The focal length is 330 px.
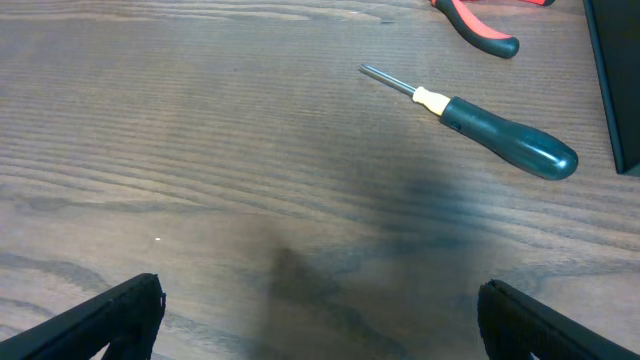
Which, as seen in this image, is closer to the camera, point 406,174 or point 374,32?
point 406,174

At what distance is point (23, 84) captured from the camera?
0.290 meters

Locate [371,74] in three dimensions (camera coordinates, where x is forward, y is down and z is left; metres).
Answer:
(0.239, -0.078, -0.036)

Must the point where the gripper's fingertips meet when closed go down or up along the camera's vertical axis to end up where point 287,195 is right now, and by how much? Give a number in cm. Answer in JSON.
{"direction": "up", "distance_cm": 2.5}

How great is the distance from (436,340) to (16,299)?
0.243 m

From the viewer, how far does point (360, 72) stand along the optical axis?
9.54 inches

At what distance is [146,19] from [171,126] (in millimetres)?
146

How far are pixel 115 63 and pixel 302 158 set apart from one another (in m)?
0.207

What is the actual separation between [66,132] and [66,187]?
5.4cm

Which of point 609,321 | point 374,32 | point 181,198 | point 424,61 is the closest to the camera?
point 609,321

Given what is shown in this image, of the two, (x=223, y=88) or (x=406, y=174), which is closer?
(x=406, y=174)

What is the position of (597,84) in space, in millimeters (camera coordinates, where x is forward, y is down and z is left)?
(210, -63, -180)

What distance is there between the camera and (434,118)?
0.214 metres

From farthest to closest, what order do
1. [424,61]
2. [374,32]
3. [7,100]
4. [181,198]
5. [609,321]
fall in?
[7,100]
[374,32]
[424,61]
[181,198]
[609,321]

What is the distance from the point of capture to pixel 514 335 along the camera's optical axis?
0.257 ft

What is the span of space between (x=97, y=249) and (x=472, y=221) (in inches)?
8.95

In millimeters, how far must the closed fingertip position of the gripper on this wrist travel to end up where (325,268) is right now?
85

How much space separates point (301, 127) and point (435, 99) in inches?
3.56

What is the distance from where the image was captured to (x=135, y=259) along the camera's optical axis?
196 millimetres

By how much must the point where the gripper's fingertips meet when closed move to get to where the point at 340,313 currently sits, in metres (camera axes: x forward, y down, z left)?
(0.072, 0.035, -0.010)

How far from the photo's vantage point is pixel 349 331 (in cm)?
16.2

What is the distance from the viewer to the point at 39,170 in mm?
240

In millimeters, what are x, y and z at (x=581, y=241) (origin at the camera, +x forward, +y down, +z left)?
(167, 32, -135)

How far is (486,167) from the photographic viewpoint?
19.3 centimetres

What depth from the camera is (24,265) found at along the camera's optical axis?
0.205 m

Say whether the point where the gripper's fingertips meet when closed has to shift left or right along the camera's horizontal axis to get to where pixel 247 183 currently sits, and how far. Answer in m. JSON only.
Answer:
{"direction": "left", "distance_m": 0.048}

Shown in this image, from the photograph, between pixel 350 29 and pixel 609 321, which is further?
pixel 350 29
